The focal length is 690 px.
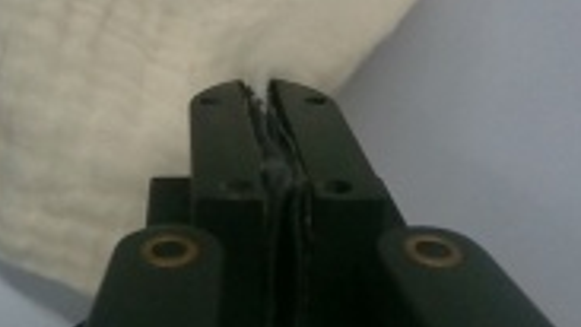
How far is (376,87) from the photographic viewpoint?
0.497ft

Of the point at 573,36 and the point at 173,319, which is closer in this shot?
the point at 173,319

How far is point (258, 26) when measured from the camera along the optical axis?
0.14 metres

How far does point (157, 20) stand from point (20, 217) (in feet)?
0.17

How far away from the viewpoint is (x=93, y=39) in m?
0.14

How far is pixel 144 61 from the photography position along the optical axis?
0.458 ft

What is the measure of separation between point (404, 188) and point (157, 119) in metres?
0.05

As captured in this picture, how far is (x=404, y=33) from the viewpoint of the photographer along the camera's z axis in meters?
0.16

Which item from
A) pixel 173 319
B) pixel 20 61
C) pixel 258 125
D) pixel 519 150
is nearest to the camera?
pixel 173 319

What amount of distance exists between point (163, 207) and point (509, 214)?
82 mm

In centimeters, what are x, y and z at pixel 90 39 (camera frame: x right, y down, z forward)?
(-4.1, -2.5, 13.5)

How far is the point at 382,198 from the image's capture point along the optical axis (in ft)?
0.26

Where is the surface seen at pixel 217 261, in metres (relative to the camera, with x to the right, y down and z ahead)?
(-0.007, 0.010, 0.069)

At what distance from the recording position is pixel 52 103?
0.12 metres

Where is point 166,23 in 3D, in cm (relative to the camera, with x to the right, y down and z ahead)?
(-2.7, -3.1, 14.8)

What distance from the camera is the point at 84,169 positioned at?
0.388ft

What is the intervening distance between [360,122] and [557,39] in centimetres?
4.8

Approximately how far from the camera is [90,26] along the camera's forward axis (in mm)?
136

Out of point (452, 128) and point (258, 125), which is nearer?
point (258, 125)

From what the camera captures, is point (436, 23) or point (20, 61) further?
point (436, 23)

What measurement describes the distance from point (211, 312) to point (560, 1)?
0.13 m

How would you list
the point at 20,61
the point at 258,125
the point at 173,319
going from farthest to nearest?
the point at 20,61, the point at 258,125, the point at 173,319
